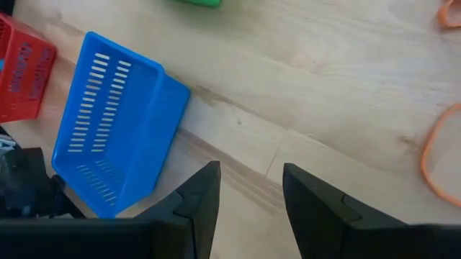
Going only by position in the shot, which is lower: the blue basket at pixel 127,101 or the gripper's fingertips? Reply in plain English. The gripper's fingertips are lower in the shot.
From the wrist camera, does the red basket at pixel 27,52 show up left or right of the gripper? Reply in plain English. Relative to the end effector, the red basket at pixel 27,52 falls on the left.
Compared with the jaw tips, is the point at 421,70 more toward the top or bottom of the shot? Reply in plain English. The point at 421,70 is closer to the top edge than the jaw tips.
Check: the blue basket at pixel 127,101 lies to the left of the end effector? Yes
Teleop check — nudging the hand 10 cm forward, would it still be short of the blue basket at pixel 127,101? Yes
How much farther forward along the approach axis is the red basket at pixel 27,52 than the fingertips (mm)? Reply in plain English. The axial distance from the jaws to the red basket at pixel 27,52 is 240 mm.
